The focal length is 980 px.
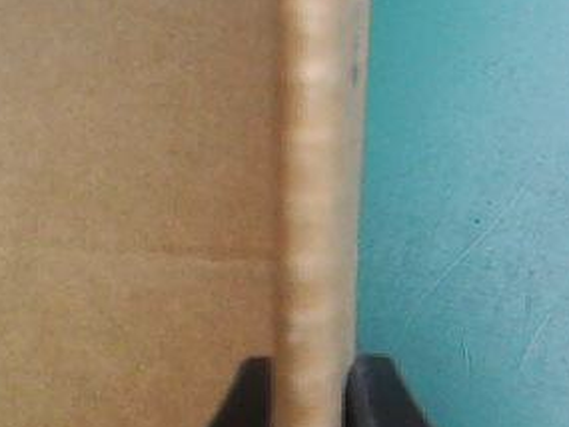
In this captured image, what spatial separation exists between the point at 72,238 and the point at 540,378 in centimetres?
25.4

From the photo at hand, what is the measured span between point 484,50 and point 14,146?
0.969ft

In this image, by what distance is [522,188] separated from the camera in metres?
0.418

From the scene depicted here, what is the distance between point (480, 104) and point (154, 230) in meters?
0.276

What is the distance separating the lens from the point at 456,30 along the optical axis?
44.9cm

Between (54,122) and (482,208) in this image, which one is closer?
(54,122)

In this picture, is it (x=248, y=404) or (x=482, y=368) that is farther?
(x=482, y=368)

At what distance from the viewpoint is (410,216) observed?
0.426 meters

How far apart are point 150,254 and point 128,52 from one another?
0.125 ft

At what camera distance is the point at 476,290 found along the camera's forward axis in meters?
0.410

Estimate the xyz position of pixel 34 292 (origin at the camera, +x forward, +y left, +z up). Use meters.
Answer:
(0.196, 0.049, -0.015)

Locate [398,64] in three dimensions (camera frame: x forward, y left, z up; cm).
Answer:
(45.0, -5.2, 6.9)

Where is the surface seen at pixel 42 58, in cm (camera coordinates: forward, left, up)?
(18.5, 4.5, 2.9)

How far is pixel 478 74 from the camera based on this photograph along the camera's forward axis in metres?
0.439

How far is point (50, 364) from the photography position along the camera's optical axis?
7.76 inches

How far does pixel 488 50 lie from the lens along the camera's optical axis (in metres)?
0.442

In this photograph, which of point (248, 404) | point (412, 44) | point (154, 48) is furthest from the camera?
point (412, 44)

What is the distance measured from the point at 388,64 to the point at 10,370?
11.36 inches

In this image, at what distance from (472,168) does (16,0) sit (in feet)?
0.907

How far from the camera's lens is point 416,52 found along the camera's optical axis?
1.474 feet

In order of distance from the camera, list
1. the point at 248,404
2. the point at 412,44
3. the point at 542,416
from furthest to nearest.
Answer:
the point at 412,44, the point at 542,416, the point at 248,404

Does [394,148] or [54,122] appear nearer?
[54,122]

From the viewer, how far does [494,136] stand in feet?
1.406
